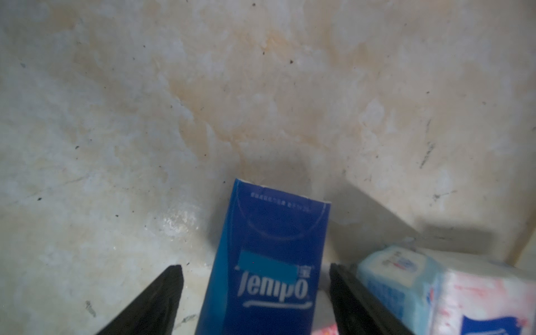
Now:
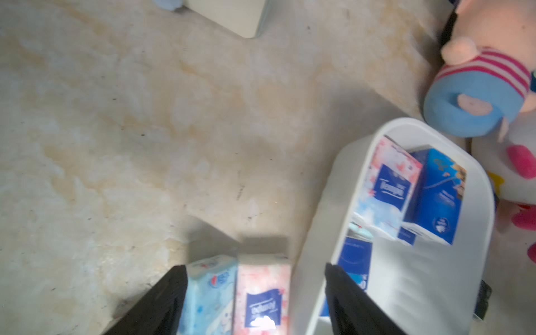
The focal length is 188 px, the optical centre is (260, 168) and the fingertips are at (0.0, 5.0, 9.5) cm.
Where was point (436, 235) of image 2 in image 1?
out of view
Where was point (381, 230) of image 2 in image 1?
out of view
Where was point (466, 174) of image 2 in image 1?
out of view
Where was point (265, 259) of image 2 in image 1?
[483, 267]
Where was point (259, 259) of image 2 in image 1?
[473, 264]
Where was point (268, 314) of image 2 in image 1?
out of view
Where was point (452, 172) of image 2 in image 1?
out of view
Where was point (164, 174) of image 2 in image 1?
[318, 124]
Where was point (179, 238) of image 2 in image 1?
[334, 218]
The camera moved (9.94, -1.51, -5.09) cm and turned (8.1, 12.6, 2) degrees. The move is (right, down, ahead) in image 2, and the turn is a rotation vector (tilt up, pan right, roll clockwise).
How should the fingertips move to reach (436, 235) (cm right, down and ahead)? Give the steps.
Same point in image 1: out of view, so can't triangulate
Depth: about 17.0 cm
Right of the camera: about 16.1 cm
Down from the camera: about 5.7 cm
Offset = (right, down, depth) - fingertips = (16.1, 5.7, 17.0) - (0.0, 5.0, 9.5) = (16.1, 0.7, 7.5) cm
Would the fingertips close on that exact spot? no
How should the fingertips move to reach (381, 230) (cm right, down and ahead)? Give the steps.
Same point in image 1: out of view, so can't triangulate
Depth: about 15.9 cm
Right of the camera: about 10.3 cm
Down from the camera: about 4.9 cm
Offset = (right, down, depth) - fingertips = (10.3, 4.9, 15.9) - (0.0, 5.0, 9.5) = (10.3, -0.1, 6.4) cm
Would the fingertips close on that exact spot? no
